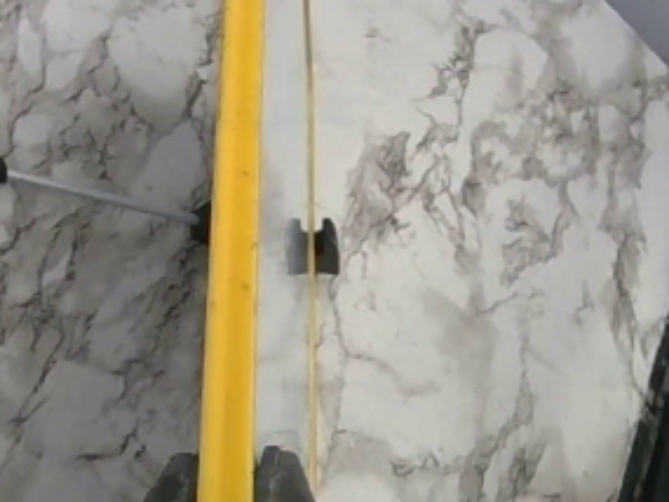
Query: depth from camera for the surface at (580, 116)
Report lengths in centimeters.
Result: roughly 70.1 centimeters
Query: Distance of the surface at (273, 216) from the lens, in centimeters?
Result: roughly 48.8 centimeters
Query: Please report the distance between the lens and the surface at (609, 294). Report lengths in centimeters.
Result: roughly 62.6 centimeters
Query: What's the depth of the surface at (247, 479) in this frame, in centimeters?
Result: roughly 11.6 centimeters
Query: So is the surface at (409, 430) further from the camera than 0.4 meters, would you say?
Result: yes
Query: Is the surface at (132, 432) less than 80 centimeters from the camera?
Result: yes
